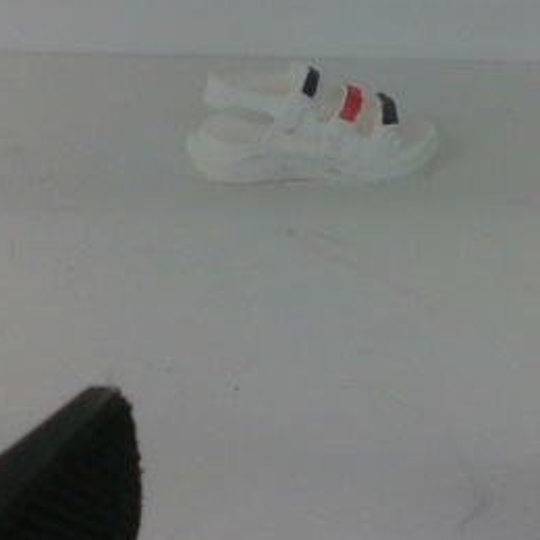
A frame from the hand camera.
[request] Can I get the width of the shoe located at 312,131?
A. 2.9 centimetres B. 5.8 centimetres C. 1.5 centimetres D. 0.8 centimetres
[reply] B
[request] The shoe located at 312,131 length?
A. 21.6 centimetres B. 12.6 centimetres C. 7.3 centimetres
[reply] B
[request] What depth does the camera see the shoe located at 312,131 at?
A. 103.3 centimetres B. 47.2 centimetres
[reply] B
